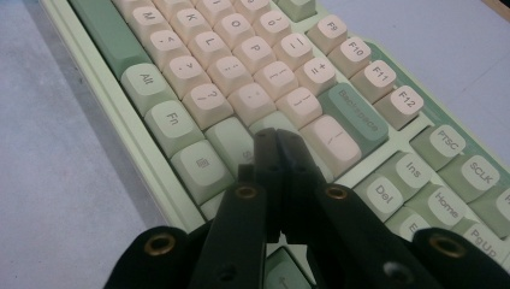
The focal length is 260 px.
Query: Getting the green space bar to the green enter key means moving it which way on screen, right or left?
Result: Right
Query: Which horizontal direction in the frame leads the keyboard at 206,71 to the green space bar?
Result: Left
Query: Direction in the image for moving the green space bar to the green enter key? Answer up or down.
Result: Down
